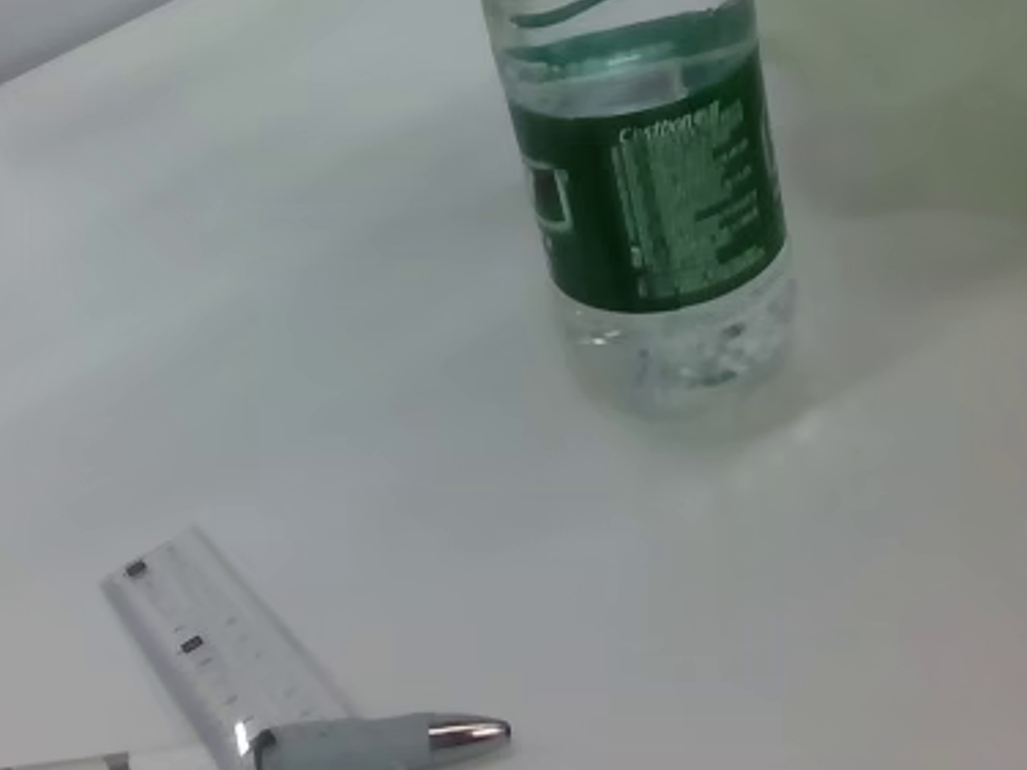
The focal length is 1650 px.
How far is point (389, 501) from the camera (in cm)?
43.7
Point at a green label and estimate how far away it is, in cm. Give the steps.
Pixel: (656, 206)
Edge pixels: (539, 219), (774, 170)
Size in pixels = √((774 - 539)² + (219 - 170)²) = 240 px
Physical size ≈ 5.6 cm
Distance from the camera = focal length × physical size / size in pixels = 1650 × 5.6 / 240 = 38.5 cm
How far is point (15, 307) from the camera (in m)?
0.61
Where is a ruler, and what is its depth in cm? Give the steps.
Pixel: (230, 664)
Edge pixels: (213, 757), (318, 670)
Size in pixels = √((318 - 213)² + (757 - 670)²) = 136 px
Physical size ≈ 3.1 cm
Distance from the camera = focal length × physical size / size in pixels = 1650 × 3.1 / 136 = 37.6 cm
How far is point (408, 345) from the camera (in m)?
0.50
